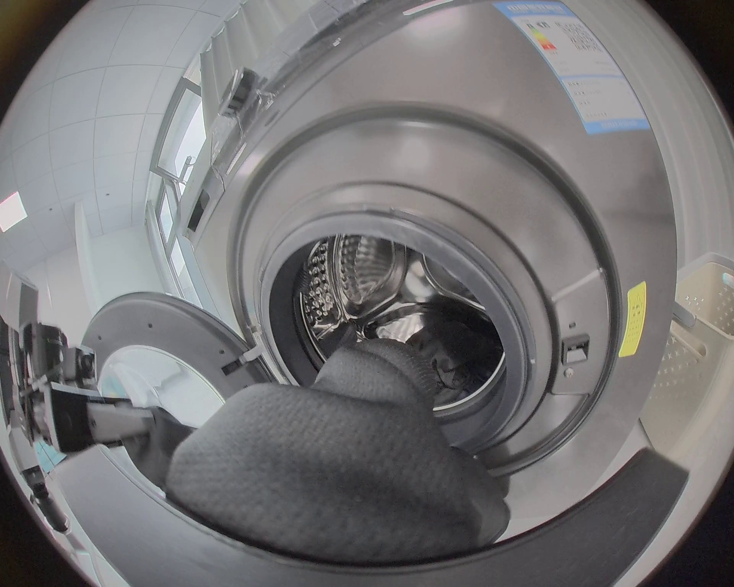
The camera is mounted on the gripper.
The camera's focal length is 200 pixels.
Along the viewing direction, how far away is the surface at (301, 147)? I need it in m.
About 0.133 m.

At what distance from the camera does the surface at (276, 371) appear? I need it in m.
About 0.295 m.

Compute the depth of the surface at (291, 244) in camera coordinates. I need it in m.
About 0.174 m.

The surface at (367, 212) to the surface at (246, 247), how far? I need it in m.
About 0.170 m.

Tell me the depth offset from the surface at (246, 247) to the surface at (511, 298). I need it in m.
About -0.109 m.

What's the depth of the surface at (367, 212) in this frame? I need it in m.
About 0.132 m.

